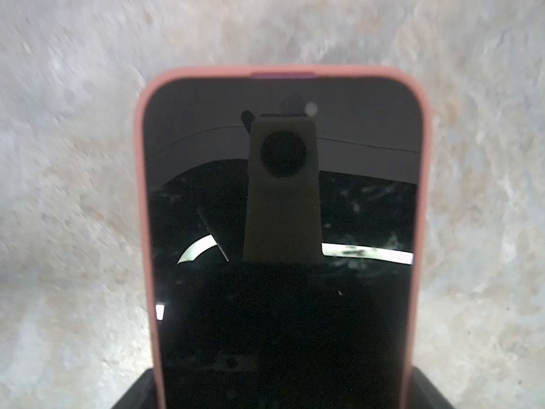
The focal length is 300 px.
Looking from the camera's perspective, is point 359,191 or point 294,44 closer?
point 359,191

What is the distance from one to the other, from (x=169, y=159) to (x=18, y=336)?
13.4cm

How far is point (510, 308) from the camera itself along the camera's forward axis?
13.9 centimetres

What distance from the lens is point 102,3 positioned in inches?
5.22

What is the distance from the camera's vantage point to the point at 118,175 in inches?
5.43

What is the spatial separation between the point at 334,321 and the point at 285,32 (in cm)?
11.2

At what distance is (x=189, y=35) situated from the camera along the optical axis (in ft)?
0.43

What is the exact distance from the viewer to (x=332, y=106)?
0.242 ft

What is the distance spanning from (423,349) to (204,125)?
0.454 feet

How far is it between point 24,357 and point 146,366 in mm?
58

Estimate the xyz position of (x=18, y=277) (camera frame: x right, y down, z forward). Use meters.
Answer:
(-0.117, 0.032, 0.142)

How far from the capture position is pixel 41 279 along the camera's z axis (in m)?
0.14

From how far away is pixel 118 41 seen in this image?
13.4cm

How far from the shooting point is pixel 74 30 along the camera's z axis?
0.439ft

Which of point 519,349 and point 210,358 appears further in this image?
point 519,349

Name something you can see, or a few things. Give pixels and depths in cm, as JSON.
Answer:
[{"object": "salmon-pink soft case", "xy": [281, 223], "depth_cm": 8.0}]

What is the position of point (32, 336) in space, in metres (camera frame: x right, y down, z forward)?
(-0.113, 0.059, 0.144)

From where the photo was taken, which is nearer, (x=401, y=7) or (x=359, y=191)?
(x=359, y=191)
